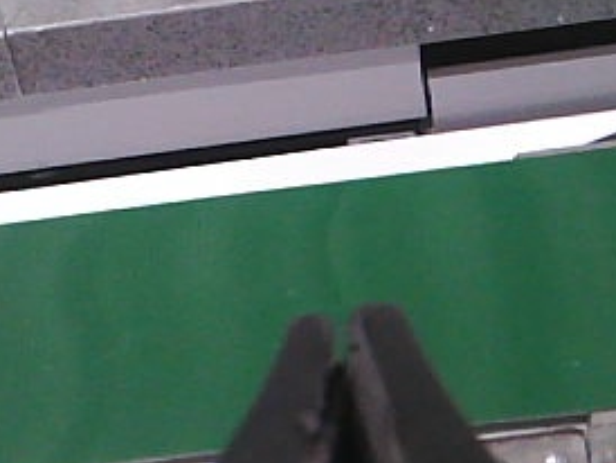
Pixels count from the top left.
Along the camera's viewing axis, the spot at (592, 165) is 41.6 centimetres out.
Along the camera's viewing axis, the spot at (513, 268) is 36.7 centimetres out.
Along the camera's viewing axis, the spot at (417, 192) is 42.1 centimetres out.
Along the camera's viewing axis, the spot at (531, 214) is 39.3 centimetres out.
